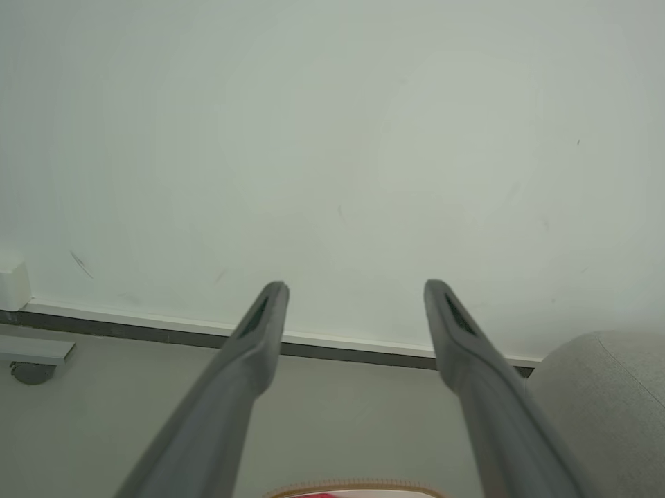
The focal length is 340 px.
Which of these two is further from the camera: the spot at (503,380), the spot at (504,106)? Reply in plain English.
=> It would be the spot at (504,106).
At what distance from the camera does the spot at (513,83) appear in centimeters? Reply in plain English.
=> It's 56.0 cm away.
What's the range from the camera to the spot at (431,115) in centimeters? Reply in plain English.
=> Approximately 57.8 cm.
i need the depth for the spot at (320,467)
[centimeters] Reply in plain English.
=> It's roughly 57.9 cm from the lens.
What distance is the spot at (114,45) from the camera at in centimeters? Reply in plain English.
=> About 51.0 cm from the camera.
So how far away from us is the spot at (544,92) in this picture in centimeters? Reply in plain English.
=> About 56.8 cm.
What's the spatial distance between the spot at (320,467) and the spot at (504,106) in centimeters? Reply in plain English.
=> About 71.4 cm.
